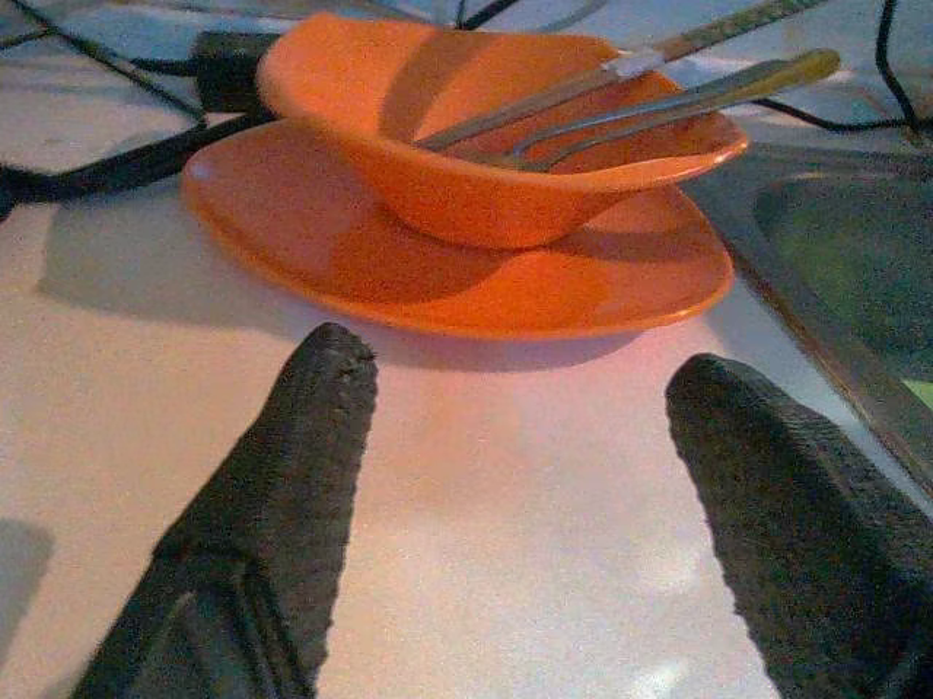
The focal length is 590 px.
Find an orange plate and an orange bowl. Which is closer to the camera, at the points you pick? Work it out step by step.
Orange plate: at (309, 254), depth ≈ 22.0 cm
Orange bowl: at (373, 86), depth ≈ 26.5 cm
Compare the depths: 22.0 < 26.5
Answer: orange plate
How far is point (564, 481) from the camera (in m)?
0.165
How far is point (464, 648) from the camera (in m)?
0.129
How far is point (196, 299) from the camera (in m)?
0.205
